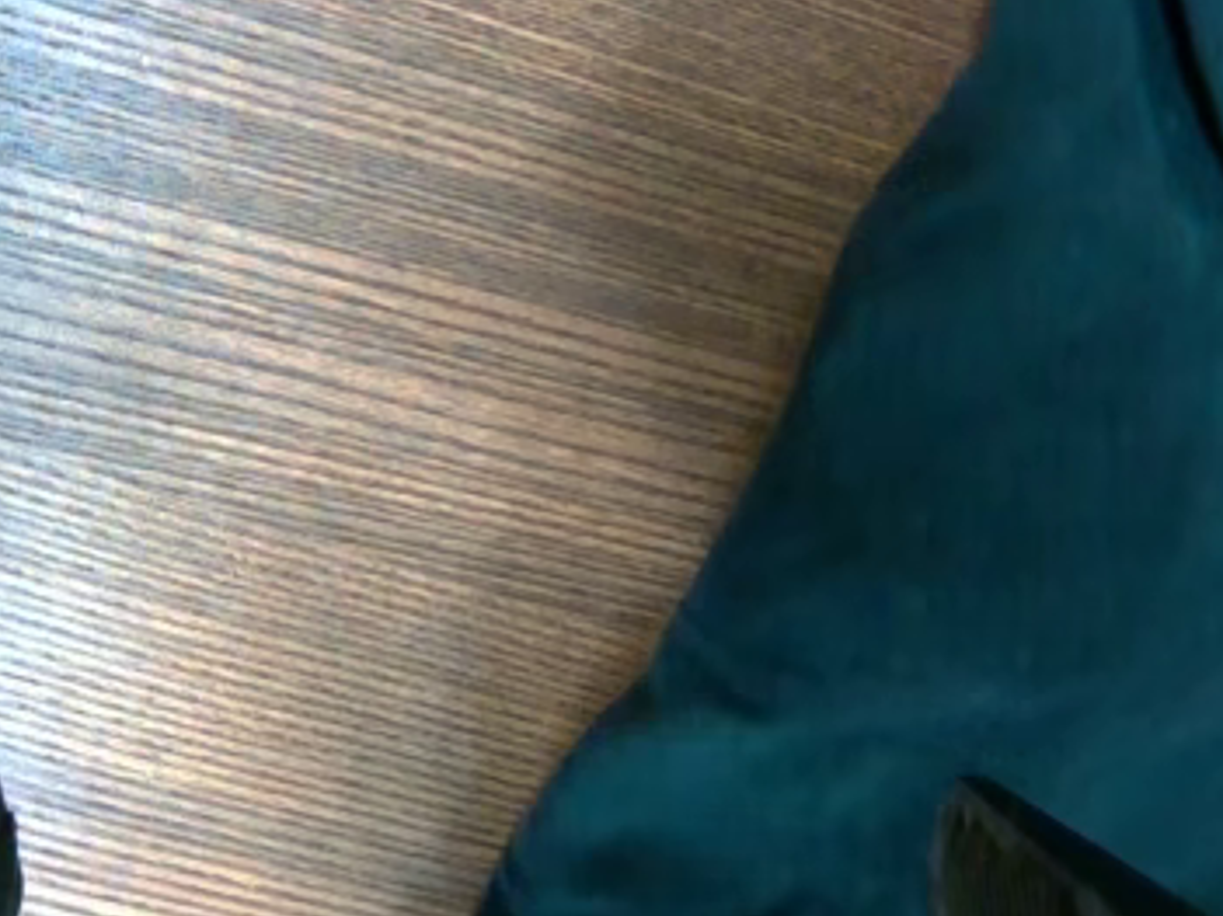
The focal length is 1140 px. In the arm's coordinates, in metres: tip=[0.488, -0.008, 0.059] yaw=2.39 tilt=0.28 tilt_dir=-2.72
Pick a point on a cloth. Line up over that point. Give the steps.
Cloth: at (1151, 562)
Spot straight below the gripper: (420, 572)
Offset right in the image ~ 0.110 m
Offset up in the image ~ 0.001 m
Image right, in the arm's axes = (cos(yaw), sin(yaw)) = (cos(2.39), sin(2.39)) = (-0.731, 0.683)
Image up, in the arm's axes = (-sin(yaw), cos(yaw)) = (-0.683, -0.731)
Move = offset right * image right + offset up * image up = 0.110 * (-0.731, 0.683) + 0.001 * (-0.683, -0.731) = (-0.081, 0.074) m
Target = tip + move = (0.488, -0.008) + (-0.081, 0.074) = (0.407, 0.066) m
Length of the move = sqrt((-0.081)**2 + 0.074**2) = 0.110 m
Lined up already (within 0.02 m)? 0.110 >= 0.02, so no
